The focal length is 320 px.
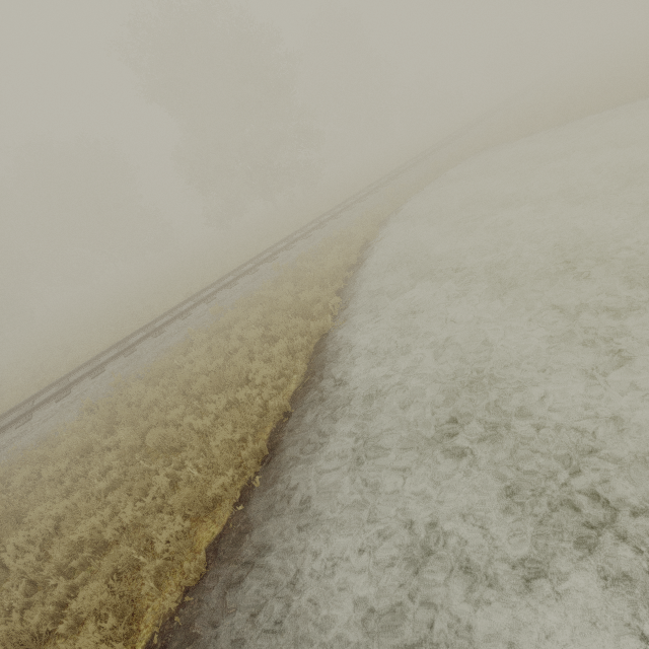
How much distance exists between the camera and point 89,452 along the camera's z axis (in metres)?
8.31

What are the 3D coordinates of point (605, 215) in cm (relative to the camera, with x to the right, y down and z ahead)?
(795, -308, 916)

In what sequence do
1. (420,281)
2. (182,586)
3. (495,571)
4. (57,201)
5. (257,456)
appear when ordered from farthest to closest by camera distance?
(57,201)
(420,281)
(257,456)
(182,586)
(495,571)

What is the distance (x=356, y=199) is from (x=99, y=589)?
19276 mm

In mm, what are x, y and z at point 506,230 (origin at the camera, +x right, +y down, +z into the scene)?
(6013, -3098, 10719)

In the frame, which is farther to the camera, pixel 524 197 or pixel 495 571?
pixel 524 197

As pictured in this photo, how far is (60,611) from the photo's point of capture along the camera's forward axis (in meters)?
4.89

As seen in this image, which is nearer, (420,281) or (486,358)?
(486,358)

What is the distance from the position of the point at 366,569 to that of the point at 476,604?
123 cm

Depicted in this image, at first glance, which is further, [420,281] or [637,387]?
[420,281]

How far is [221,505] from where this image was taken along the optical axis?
547cm

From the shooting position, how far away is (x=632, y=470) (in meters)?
3.92

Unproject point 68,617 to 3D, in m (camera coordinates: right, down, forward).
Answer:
(-3.63, 4.15, 4.60)

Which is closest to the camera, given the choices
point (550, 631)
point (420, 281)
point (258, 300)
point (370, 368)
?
point (550, 631)

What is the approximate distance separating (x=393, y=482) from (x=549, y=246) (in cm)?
792

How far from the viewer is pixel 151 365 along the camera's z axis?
37.0 ft

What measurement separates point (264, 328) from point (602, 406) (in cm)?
863

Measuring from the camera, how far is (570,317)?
6387mm

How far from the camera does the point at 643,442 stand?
412 cm

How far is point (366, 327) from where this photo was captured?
343 inches

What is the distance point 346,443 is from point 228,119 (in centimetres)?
3446

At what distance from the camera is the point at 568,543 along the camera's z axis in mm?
3566

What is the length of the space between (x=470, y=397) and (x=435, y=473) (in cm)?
157
